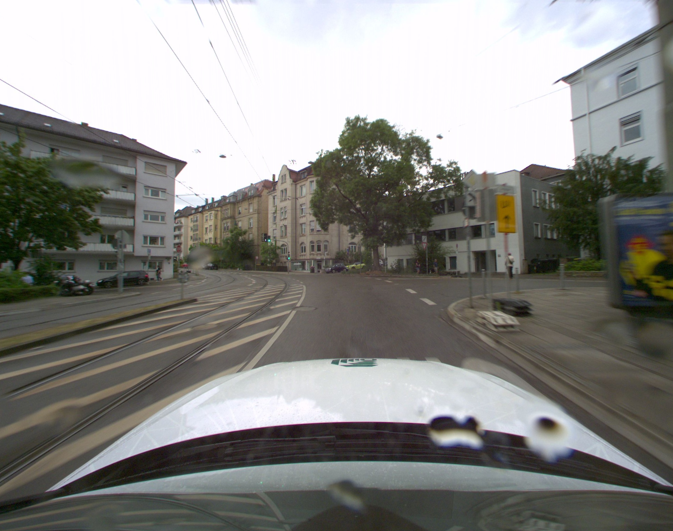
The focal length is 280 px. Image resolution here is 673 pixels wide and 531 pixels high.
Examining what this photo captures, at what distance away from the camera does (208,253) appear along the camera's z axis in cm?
7239

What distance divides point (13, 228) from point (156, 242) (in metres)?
21.3

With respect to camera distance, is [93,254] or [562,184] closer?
[562,184]

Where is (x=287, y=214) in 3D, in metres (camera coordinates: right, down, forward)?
(-9.57, -10.02, 55.03)

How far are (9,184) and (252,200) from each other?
51.9 m

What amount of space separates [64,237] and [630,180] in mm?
40098

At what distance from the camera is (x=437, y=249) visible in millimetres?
27954

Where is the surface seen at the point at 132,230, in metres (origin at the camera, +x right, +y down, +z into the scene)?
(-22.79, -3.91, 32.38)

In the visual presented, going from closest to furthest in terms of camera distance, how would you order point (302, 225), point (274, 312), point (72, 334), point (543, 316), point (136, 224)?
point (543, 316)
point (72, 334)
point (274, 312)
point (136, 224)
point (302, 225)

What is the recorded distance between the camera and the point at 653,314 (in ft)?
13.5

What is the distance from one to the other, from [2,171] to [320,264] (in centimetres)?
4366

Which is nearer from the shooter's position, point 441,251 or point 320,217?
point 441,251

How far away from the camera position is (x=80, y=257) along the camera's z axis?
97.8 ft

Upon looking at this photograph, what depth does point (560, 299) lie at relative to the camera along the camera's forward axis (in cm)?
785

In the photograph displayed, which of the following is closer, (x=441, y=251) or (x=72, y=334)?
(x=72, y=334)

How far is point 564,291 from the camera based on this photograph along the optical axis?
30.2 feet

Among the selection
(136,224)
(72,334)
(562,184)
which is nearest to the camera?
(72,334)

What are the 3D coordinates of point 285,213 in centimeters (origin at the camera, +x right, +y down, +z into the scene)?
(-1014, -1039, 5604)

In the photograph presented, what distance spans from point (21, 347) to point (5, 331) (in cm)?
364

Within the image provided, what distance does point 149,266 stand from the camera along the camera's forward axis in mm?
33767

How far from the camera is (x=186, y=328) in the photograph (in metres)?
6.76

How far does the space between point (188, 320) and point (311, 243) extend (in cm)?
4372

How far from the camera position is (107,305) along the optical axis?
40.7 feet
